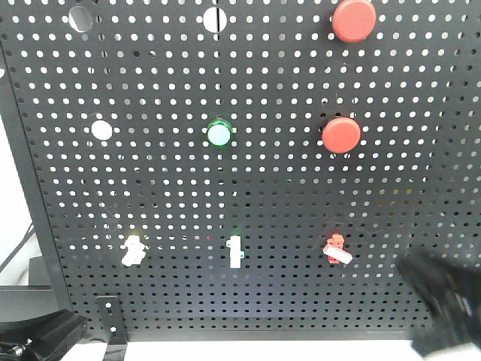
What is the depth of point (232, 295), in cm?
50.6
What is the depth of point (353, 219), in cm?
45.5
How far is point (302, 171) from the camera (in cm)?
42.1
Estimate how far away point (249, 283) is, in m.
0.498
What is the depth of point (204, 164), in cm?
41.8
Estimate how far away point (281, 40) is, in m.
0.361
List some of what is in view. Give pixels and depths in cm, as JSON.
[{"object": "green round push button", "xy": [219, 133], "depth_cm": 38.9}]
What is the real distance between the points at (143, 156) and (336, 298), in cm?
32.3
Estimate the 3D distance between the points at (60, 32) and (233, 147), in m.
0.204
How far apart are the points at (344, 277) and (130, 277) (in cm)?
28.7
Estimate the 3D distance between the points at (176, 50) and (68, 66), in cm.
11.1
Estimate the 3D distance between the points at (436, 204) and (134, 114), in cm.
36.8
